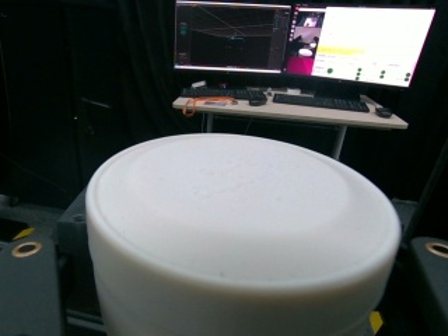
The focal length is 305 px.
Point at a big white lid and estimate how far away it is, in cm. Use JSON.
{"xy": [241, 210], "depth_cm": 7.1}
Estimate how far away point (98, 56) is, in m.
1.48
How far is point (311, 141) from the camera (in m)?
1.89
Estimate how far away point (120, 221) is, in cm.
6.7
